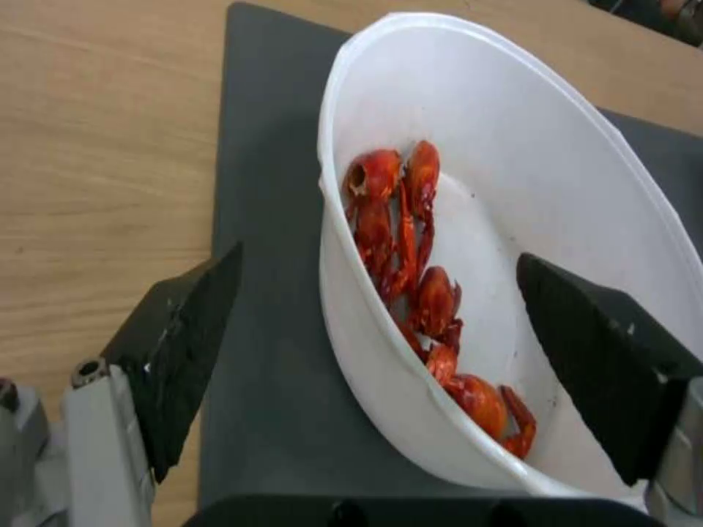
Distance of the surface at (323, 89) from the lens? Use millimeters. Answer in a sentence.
The surface at (323, 89) is at a depth of 333 millimeters.
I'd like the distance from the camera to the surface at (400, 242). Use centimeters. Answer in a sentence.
Looking through the camera, the surface at (400, 242) is about 24.9 centimeters away.
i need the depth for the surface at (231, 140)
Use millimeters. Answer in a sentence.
Seen from the camera, the surface at (231, 140) lies at a depth of 272 millimeters.
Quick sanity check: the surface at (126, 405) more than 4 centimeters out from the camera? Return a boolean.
true
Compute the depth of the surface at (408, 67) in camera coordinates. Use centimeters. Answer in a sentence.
The surface at (408, 67) has a depth from the camera of 25.2 centimeters.
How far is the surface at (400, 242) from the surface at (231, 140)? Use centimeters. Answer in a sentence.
Going straight from the surface at (400, 242) to the surface at (231, 140) covers 14.1 centimeters.
